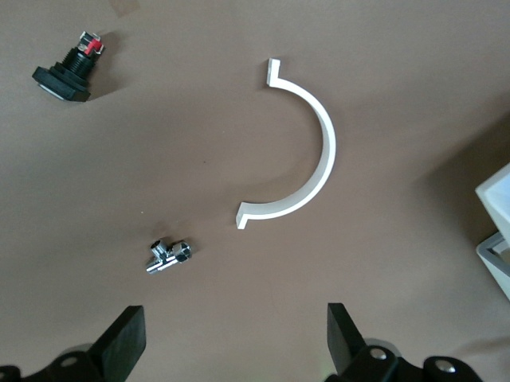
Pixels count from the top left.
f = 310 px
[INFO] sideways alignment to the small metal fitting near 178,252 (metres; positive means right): -0.09
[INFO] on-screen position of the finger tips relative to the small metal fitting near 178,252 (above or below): below
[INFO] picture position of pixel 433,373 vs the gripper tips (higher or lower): lower
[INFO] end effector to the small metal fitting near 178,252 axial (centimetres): 21
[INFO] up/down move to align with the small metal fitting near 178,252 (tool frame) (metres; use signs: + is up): -0.03
